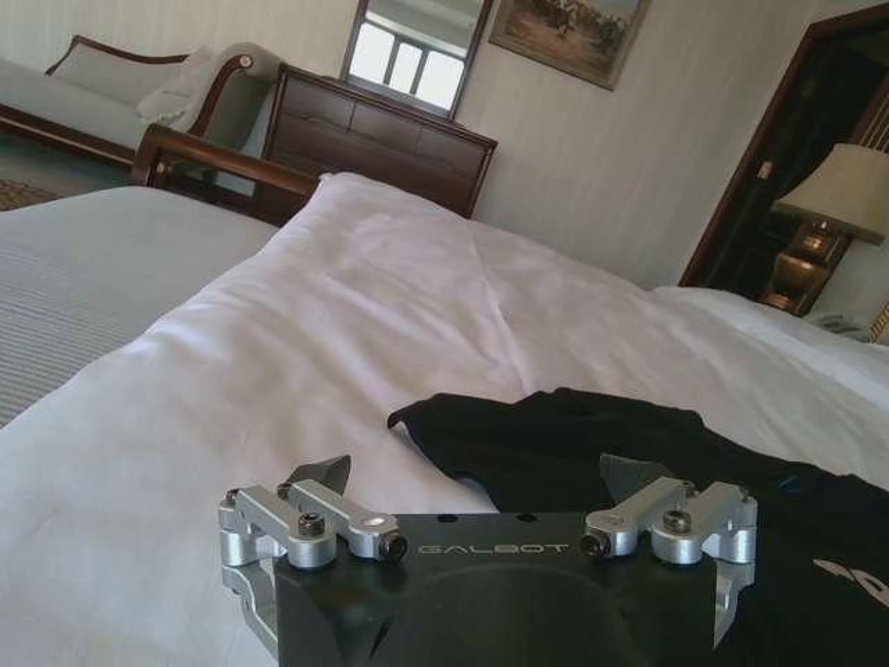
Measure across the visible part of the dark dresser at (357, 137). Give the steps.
True size ≈ 111.7 cm
Opposite edges: (272, 112), (484, 175)
Size in pixels = √((484 - 272)² + (175 - 112)²) = 221 px
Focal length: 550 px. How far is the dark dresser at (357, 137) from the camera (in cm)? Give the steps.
Depth = focal length · true size / size in pixels = 550 · 111.7 / 221 = 278.0 cm
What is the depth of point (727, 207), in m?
3.39
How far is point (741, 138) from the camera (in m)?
3.37
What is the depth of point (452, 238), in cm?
101.5
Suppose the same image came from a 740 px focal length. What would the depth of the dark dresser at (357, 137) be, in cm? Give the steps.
Depth = focal length · true size / size in pixels = 740 · 111.7 / 221 = 374.0 cm
